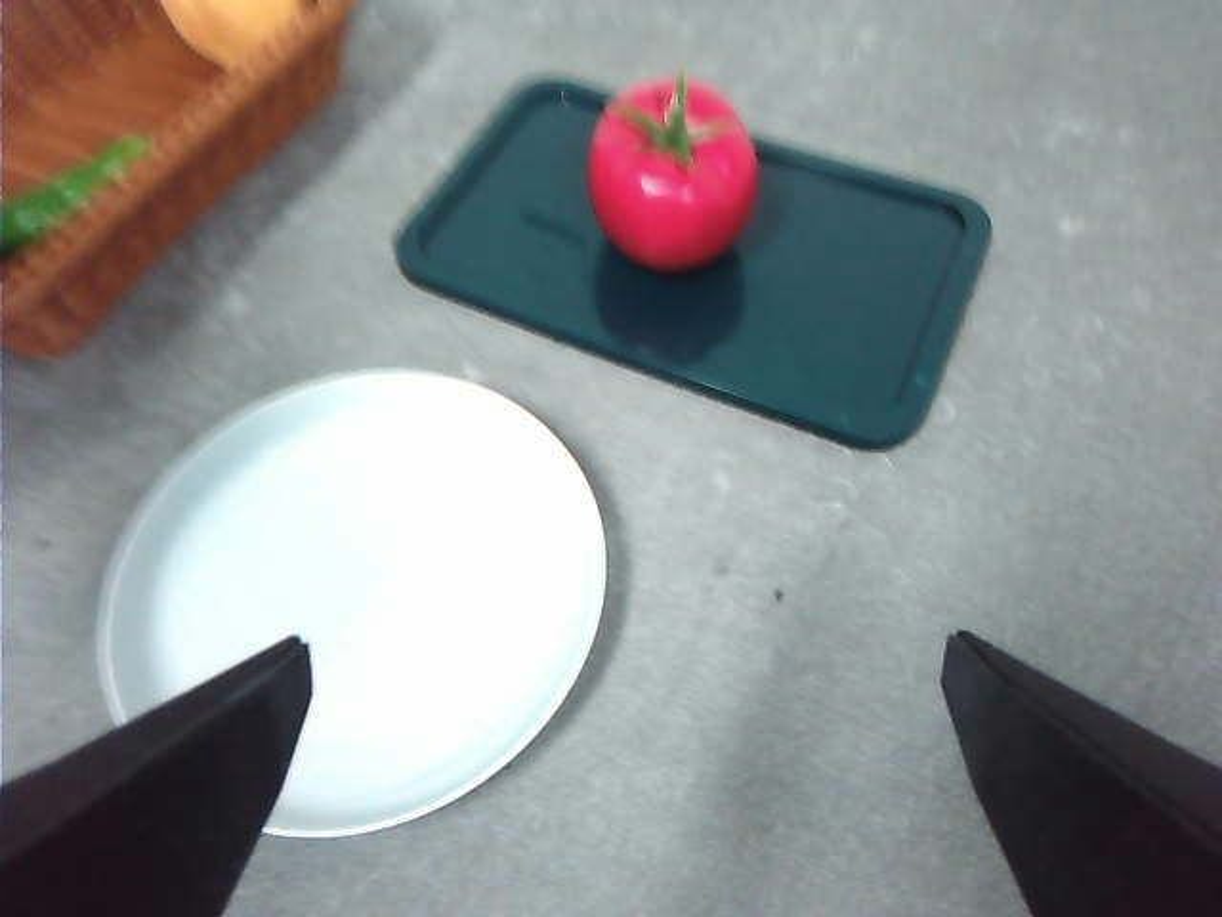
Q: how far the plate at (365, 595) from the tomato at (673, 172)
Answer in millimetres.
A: 215 mm.
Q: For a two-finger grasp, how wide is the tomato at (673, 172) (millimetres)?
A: 76 mm.
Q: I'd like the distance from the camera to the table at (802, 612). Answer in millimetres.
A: 334 mm.
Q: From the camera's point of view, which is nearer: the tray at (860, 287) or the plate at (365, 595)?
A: The plate.
